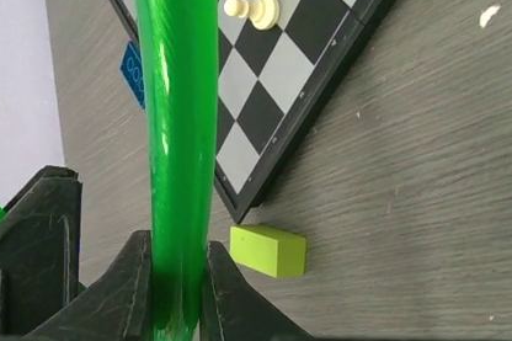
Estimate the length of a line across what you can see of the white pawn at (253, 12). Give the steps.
Physical size ≈ 2.7 cm
Edges: (233, 15), (278, 9)
Size in pixels = √((278 − 233)² + (15 − 9)²) = 45 px
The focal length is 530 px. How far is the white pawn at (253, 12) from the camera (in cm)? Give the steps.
Distance from the camera = focal length × physical size / size in pixels = 530 × 2.7 / 45 = 31.8 cm
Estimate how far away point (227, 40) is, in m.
0.367
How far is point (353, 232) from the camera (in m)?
0.308
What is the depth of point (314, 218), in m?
0.334
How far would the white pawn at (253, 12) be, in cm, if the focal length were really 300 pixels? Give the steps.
Distance from the camera = focal length × physical size / size in pixels = 300 × 2.7 / 45 = 18.0 cm
